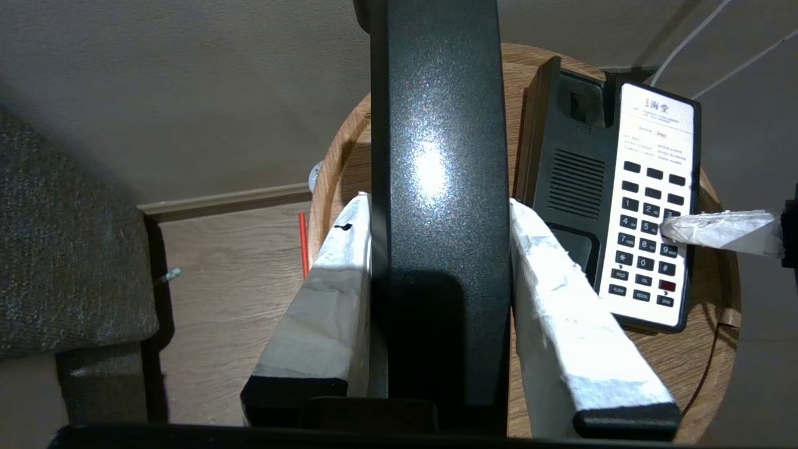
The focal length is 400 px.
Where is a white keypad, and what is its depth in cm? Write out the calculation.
Position in the image: (641, 285)
Edges: (638, 319), (664, 96)
Size in the image = √((664 - 638)² + (319 - 96)²) = 225 px
True size ≈ 19.4 cm
Distance = focal length × true size / size in the image = 400 × 19.4 / 225 = 34.5 cm
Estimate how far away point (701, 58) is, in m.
0.627
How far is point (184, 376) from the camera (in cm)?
78.6
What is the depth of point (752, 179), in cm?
74.9
